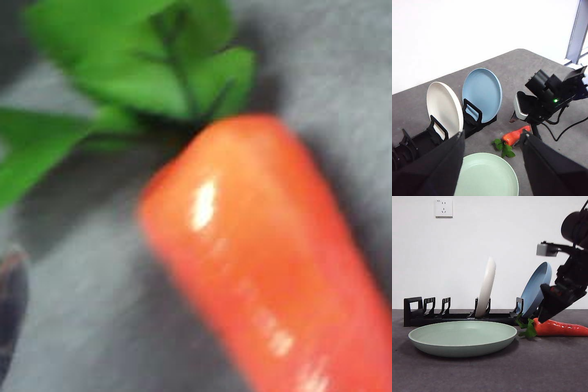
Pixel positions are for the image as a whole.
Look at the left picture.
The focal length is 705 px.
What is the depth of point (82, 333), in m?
0.168
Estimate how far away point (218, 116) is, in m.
0.162
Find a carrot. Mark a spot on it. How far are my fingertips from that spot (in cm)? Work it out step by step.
Where the fingertips would meet: pixel (275, 272), depth ≈ 13.4 cm
Carrot: pixel (287, 311), depth ≈ 14.4 cm
Ahead = object depth − fingertip depth = 14.4 − 13.4 = 1.0 cm
Right of the fingertips ≈ 0.3 cm
Down from the fingertips ≈ 1.0 cm
Straight-line distance = √(ahead² + right² + down²) = √(1.0² + 0.3² + 1.0²) = 1.4 cm
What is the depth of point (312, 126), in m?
0.186
